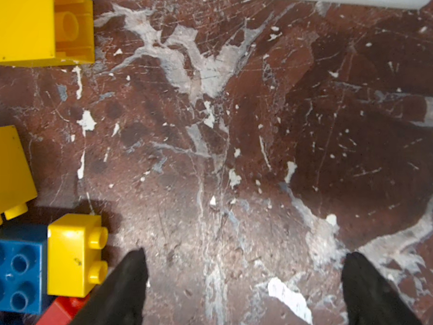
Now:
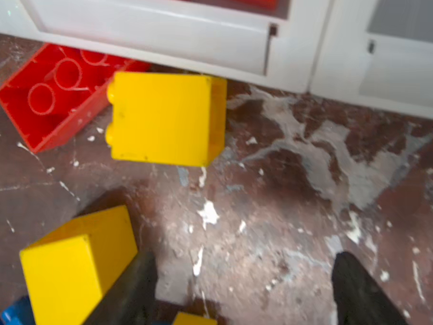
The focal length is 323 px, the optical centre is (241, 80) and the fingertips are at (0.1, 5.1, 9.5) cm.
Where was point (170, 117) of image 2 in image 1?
[21, 19]
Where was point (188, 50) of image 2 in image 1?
out of view
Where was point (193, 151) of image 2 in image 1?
[43, 46]
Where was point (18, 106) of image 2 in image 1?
out of view
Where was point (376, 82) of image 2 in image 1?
out of view
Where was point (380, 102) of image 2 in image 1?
out of view
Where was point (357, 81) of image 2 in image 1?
out of view
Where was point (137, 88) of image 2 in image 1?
out of view
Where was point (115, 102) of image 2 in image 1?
out of view
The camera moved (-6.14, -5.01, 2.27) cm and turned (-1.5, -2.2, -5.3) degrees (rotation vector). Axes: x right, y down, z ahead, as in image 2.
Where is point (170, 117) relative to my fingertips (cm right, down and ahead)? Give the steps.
Same point in image 1: (21, 19)
Lens distortion: small
Corrected for the turn = (21, 19) rotated by (1.5, 2.2, 5.3) degrees = (44, -7)
Shift in x = 44 - 170 = -126 px
Pixels from centre = 44 - 241 = -197 px
Depth = (focal length × move right - pixels from centre × move ahead) / shift = (323 × (-6.14) - (-197) × 2.27) / (-126) = (-1983.22 - (-447.19)) / (-126) = -1536.03 / (-126) = 12.2 cm
Right of the camera = (x - centre x) × depth / focal length = (170 - 241) × 12.2 / 323 = -2.7 cm
Down from the camera = (y - centre y) × depth / focal length = (117 - 80) × 12.2 / 323 = 1.4 cm
From the fingertips = (right, down, depth) - fingertips = (-2.7, 1.4, 12.2) - (0.1, 5.1, 9.5) = (-2.8, -3.7, 2.7) cm
Between the fingers? no
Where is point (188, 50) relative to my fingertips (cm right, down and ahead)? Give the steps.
Same point in image 1: out of view, so can't triangulate
Depth ≈ 11.7 cm
Right of the camera = (x - centre x) × depth / focal length = (188 - 241) × 11.7 / 323 = -1.9 cm
Down from the camera = (y - centre y) × depth / focal length = (50 - 80) × 11.7 / 323 = -1.1 cm
From the fingertips = (right, down, depth) - fingertips = (-1.9, -1.1, 11.7) - (0.1, 5.1, 9.5) = (-2.0, -6.2, 2.2) cm
Between the fingers? no
